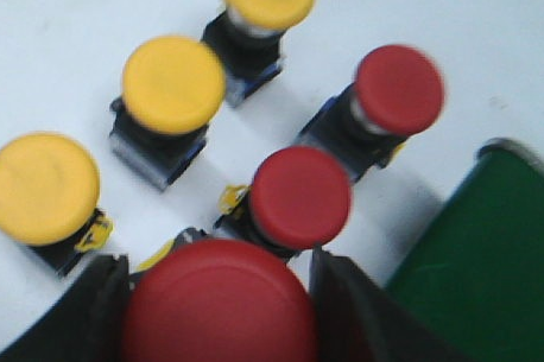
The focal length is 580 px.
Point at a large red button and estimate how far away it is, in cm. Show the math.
Location: (399, 86)
Endpoints: (366, 56), (432, 122)
Span in the image = sqrt((432 - 366)^2 + (122 - 56)^2) = 93 px
True span ≈ 3.7 cm
Distance from the camera = focal length * true span / span in the image = 580 * 3.7 / 93 = 23.1 cm
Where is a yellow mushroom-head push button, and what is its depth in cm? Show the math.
Location: (172, 81)
Endpoints: (121, 93), (207, 126)
Span in the image = sqrt((207 - 121)^2 + (126 - 93)^2) = 92 px
True span ≈ 3.3 cm
Distance from the camera = focal length * true span / span in the image = 580 * 3.3 / 92 = 20.8 cm
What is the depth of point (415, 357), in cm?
8.1
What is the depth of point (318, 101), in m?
0.310
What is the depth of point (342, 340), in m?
0.102
